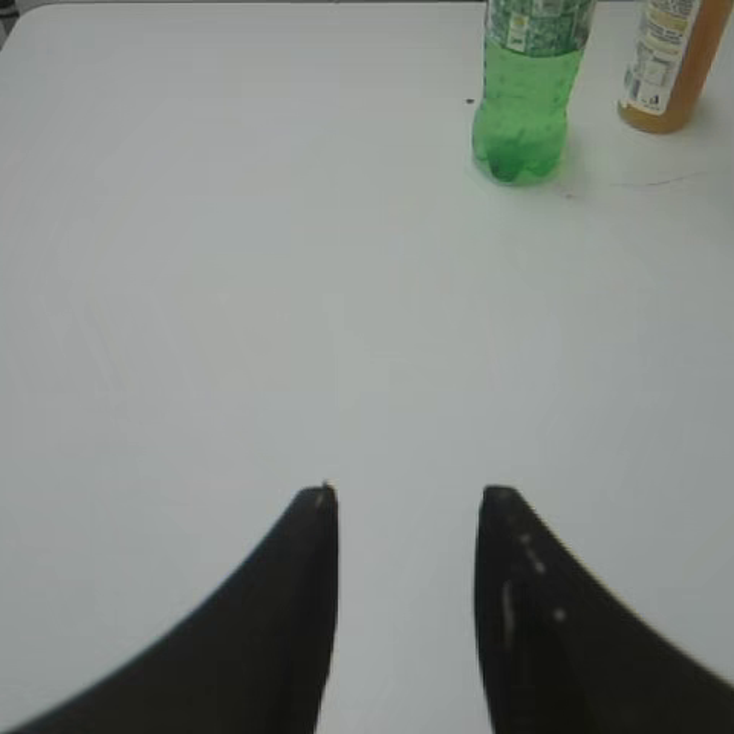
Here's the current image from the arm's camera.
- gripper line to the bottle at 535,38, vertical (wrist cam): Up: 8.4cm.
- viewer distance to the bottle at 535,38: 38.3cm.
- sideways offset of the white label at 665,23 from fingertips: Right: 15.4cm.
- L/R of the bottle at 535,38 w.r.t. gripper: Right.
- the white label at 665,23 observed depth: 44.0cm.
